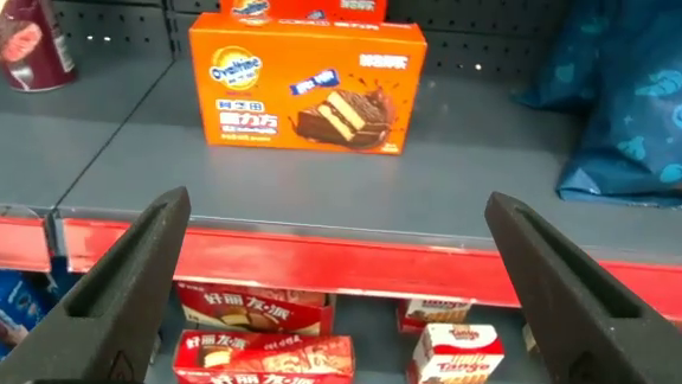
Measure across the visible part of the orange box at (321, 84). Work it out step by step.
True size ≈ 17.8 cm
Endpoints: (195, 78), (415, 90)
Size in the image = √((415 − 195)² + (90 − 78)²) = 220 px
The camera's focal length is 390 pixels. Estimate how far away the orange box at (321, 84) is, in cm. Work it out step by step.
Distance = focal length × true size ÷ size in the image = 390 × 17.8 ÷ 220 = 31.6 cm
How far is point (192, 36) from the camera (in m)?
0.286
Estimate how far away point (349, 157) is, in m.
0.354
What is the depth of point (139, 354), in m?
0.083
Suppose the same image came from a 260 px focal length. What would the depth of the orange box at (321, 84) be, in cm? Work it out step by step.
Distance = focal length × true size ÷ size in the image = 260 × 17.8 ÷ 220 = 21.0 cm
